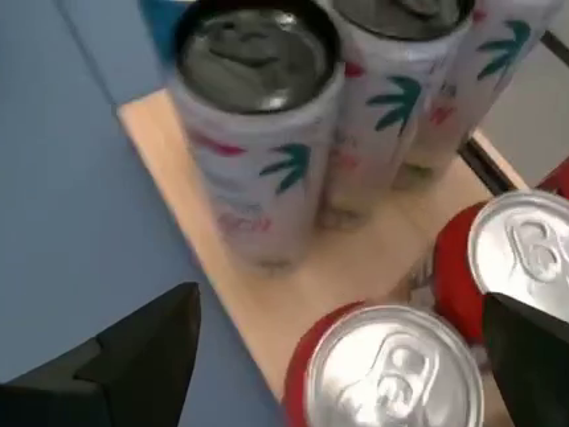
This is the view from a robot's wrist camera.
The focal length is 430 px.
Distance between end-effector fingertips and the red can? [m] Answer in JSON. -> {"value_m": 0.039}
